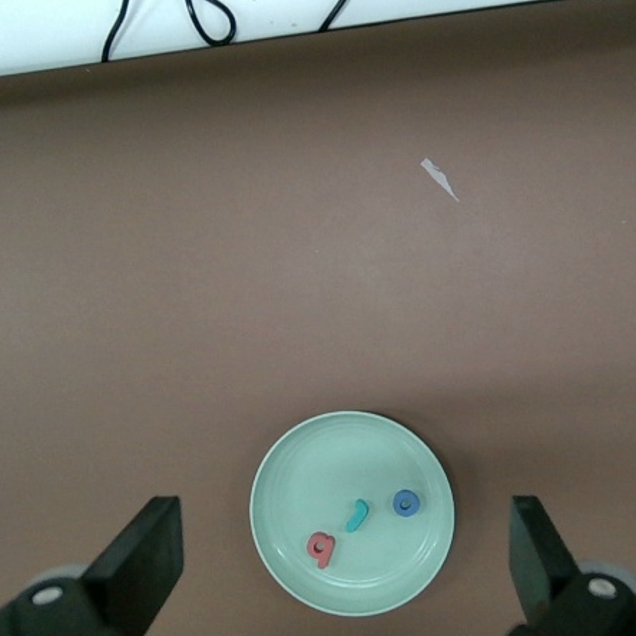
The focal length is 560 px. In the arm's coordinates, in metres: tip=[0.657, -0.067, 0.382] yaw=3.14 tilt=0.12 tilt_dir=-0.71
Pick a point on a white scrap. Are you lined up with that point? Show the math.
White scrap: pixel (427, 164)
Going straight down, the gripper lands at: (408, 355)
Offset right in the image ~ 0.023 m
Offset up in the image ~ 0.189 m
Image right, in the arm's axes = (cos(yaw), sin(yaw)) = (cos(3.14), sin(3.14)) = (-1.000, 0.002)
Image up, in the arm's axes = (-sin(yaw), cos(yaw)) = (-0.002, -1.000)
Move = offset right * image right + offset up * image up = 0.023 * (-1.000, 0.002) + 0.189 * (-0.002, -1.000) = (-0.023, -0.189) m
Target = tip + move = (0.657, -0.067) + (-0.023, -0.189) = (0.634, -0.256) m
Distance to move = sqrt((-0.023)**2 + (-0.189)**2) = 0.190 m
Lined up (within 0.02 m)? 0.190 >= 0.02, so no
